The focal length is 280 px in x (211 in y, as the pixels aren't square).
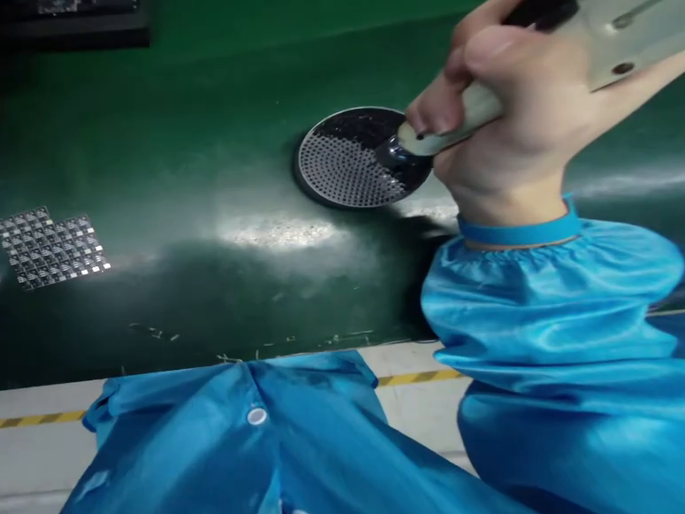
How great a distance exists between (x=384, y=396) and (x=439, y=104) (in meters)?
1.305

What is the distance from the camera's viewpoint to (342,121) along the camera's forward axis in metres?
0.279

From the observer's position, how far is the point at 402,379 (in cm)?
124.6

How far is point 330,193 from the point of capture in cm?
27.8

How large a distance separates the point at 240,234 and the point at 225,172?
0.080 meters

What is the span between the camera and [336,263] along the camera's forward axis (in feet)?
0.963

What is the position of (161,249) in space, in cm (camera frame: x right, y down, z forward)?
(-16.2, -1.1, 22.6)

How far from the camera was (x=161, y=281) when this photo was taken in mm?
225

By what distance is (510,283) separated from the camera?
26.9cm

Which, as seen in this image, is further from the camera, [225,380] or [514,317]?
[225,380]

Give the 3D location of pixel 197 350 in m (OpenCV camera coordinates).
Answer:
(-0.130, 0.122, 0.241)

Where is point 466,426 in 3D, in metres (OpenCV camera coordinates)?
(0.096, 0.199, 0.325)

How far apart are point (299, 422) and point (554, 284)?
0.755 ft

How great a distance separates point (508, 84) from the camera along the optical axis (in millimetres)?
150

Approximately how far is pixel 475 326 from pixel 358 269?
0.313ft

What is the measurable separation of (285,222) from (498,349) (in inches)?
7.75

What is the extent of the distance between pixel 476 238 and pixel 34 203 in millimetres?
378

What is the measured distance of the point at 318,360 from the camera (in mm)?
446

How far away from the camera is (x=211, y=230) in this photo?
0.244 metres
